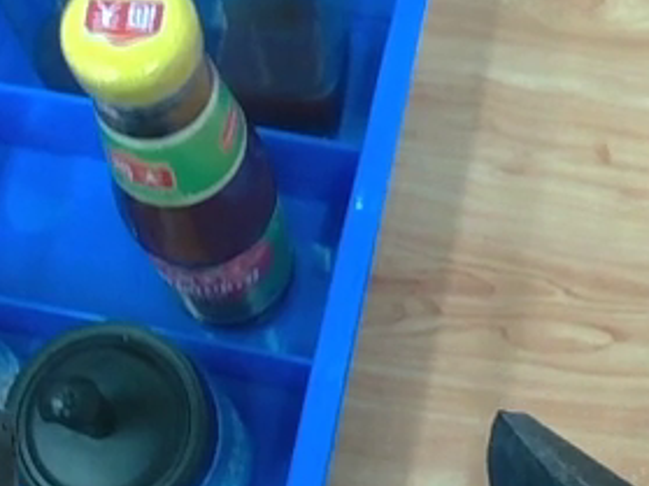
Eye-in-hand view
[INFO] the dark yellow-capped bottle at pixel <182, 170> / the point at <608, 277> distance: 21.1 centimetres
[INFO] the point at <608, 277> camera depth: 41.7 centimetres
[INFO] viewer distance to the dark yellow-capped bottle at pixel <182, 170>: 27.9 centimetres
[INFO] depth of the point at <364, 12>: 41.5 centimetres
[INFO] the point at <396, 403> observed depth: 40.3 centimetres
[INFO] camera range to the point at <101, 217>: 43.0 centimetres
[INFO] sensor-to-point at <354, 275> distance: 33.2 centimetres
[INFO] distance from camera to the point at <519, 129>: 44.0 centimetres
